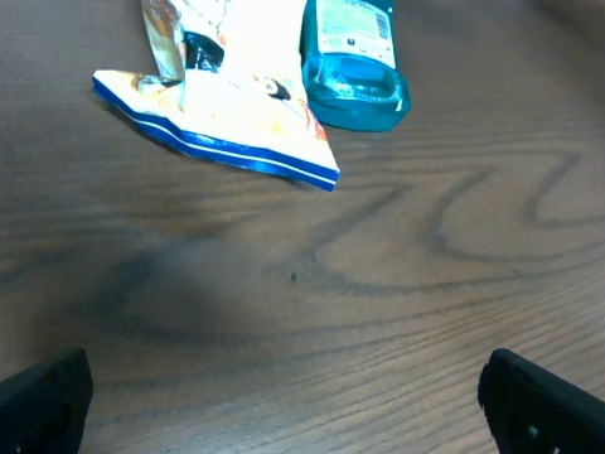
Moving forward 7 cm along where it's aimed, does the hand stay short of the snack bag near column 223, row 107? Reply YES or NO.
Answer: YES
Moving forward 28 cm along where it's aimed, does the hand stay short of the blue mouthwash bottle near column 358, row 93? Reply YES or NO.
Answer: NO
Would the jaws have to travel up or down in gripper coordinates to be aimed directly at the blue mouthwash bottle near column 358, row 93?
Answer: up
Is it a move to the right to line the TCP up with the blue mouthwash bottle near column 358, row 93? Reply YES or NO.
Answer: YES
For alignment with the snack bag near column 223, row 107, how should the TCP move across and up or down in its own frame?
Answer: 3.2 cm to the left and 3.4 cm up
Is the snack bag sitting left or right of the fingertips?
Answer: left
